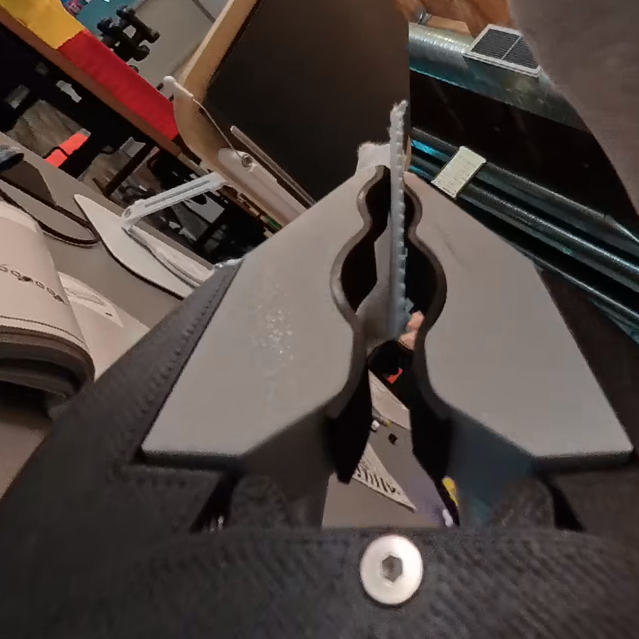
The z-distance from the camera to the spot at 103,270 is 44.8 cm.
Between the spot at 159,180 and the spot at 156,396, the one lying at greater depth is the spot at 159,180.
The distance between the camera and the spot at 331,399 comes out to 7.5 cm.
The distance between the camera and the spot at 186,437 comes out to 7.4 cm.
